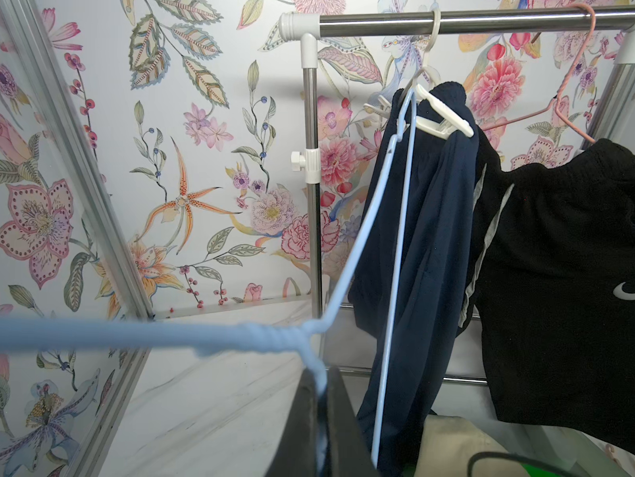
- Tell me the distance between the camera and the spot at (615, 88). Measure in cm. Answer in a sentence.
- Its depth is about 32.4 centimeters.
- What depth does the camera see the spot at (405, 359) at in cm? Tell me briefly.
- Looks like 31.0 centimeters.
- Along the viewing direction, how far away is the spot at (47, 198) in cm? Answer in a sentence.
- I'd say 46.1 centimeters.
- Could you tell me how far apart the spot at (334, 51) and the spot at (405, 359) really are in cm? Answer in a sentence.
- It comes to 52.5 centimeters.
- What's the depth of the spot at (562, 35) in this frame in cm? Answer in a sentence.
- I'd estimate 56.9 centimeters.
- How much farther than the spot at (120, 63) is the spot at (136, 246) from the camera in cm? Answer in a sentence.
- The spot at (136, 246) is farther by 15.6 centimeters.
- How much is the distance from the spot at (136, 246) to the spot at (47, 198) in cm? Answer in a sentence.
- I'd say 18.9 centimeters.
